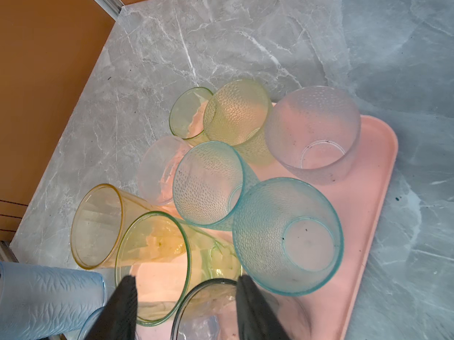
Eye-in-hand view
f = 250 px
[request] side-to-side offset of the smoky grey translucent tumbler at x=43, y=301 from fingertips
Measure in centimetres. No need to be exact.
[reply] left 18 centimetres
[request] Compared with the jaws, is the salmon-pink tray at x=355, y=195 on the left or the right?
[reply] right
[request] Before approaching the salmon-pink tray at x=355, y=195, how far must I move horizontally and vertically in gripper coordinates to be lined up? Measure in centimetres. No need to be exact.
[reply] right 17 centimetres, down 7 centimetres
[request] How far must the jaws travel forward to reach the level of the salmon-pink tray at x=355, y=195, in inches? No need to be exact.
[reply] 6 inches
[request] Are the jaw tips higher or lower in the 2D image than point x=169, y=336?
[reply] higher
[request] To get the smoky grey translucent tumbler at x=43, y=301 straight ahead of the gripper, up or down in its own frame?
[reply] down
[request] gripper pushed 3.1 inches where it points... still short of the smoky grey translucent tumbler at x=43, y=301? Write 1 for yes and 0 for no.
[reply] 1
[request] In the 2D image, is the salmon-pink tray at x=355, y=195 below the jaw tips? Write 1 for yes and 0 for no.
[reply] 0
